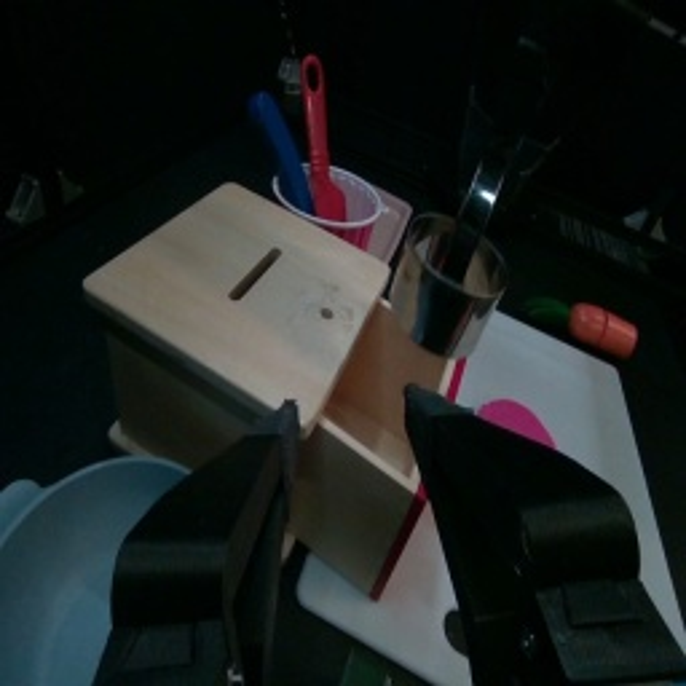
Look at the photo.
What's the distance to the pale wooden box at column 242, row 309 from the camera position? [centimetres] 25.1
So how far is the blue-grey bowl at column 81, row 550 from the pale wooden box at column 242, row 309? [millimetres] 138
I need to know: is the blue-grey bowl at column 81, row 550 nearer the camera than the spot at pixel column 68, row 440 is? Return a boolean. True
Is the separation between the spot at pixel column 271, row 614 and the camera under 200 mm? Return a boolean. True
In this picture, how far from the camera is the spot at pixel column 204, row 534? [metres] 0.074
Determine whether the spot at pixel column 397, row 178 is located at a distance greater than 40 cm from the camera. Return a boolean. True
